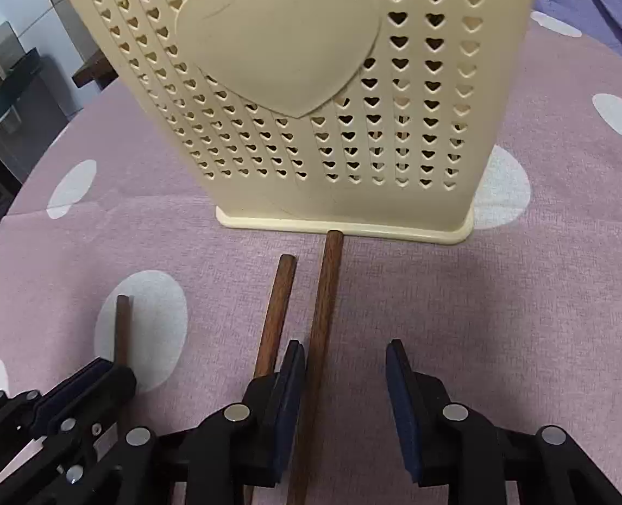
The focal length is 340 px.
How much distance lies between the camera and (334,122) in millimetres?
102

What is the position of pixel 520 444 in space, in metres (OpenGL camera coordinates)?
(0.050, -0.047, -0.060)

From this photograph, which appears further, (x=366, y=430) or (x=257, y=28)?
(x=366, y=430)

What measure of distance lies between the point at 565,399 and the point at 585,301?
0.05 metres

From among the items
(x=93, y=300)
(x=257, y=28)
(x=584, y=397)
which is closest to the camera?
(x=257, y=28)

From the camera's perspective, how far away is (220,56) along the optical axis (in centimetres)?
8.3

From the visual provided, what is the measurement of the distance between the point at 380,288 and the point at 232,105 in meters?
0.09

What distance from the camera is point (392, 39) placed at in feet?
0.23

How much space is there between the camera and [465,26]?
60 mm

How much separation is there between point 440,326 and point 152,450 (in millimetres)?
112

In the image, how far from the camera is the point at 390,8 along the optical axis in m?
0.06

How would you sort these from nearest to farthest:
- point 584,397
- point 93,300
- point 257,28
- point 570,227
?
point 257,28 → point 584,397 → point 570,227 → point 93,300

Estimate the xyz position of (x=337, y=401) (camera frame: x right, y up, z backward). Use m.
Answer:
(0.010, -0.058, -0.121)

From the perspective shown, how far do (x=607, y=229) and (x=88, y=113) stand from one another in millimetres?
522

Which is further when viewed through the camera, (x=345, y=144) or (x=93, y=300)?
(x=93, y=300)

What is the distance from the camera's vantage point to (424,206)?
130 millimetres

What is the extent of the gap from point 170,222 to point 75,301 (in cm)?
8.8

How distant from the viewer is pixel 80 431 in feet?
0.30

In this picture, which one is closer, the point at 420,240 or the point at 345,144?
the point at 345,144

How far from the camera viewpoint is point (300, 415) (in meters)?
0.12

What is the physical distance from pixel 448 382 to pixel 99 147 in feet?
1.12

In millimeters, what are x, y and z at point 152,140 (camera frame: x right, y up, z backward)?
(-132, 92, -244)

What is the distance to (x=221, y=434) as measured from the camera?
0.07 meters
